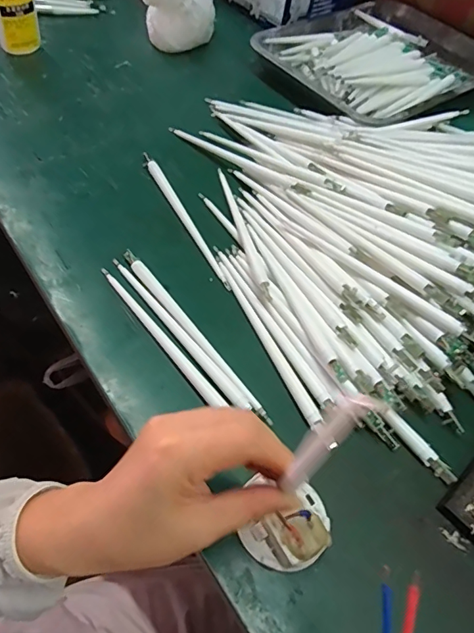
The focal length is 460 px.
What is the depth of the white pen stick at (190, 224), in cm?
48.6
